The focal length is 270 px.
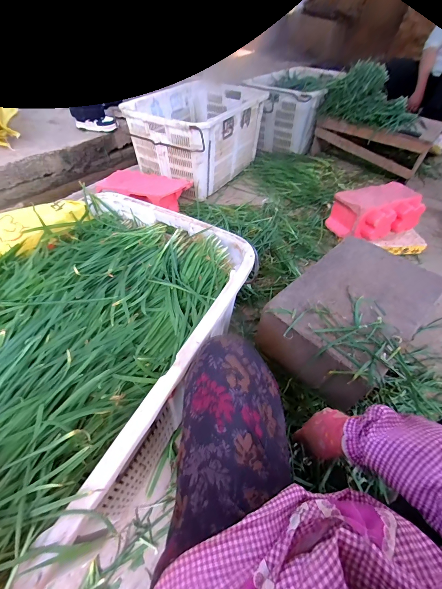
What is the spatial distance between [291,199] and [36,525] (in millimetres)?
1383

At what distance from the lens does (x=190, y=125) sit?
1.046 m

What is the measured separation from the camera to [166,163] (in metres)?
1.245

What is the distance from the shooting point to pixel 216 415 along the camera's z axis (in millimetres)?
362

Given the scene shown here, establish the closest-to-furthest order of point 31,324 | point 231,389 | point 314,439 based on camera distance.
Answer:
point 231,389 → point 31,324 → point 314,439

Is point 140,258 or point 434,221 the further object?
point 434,221

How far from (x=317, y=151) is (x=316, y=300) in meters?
1.359

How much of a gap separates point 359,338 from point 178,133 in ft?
3.340

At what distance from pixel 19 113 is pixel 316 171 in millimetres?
1839

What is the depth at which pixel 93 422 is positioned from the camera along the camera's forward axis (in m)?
0.401

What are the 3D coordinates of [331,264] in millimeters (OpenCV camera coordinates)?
(312, -85, 771)

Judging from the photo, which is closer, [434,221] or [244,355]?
[244,355]

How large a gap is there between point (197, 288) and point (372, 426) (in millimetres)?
372

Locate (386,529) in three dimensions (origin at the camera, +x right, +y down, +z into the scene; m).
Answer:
(0.167, 0.237, 0.274)

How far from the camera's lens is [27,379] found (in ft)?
1.244

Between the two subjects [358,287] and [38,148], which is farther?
[38,148]

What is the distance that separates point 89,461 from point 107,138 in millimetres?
1756

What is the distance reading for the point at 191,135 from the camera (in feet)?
3.557

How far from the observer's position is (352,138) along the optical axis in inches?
54.75

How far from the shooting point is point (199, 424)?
1.197 feet

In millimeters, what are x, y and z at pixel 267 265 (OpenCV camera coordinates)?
(177, -111, 1036)

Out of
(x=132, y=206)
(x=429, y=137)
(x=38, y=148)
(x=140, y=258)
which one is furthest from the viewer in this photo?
(x=38, y=148)

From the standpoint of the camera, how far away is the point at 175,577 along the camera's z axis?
0.972 ft
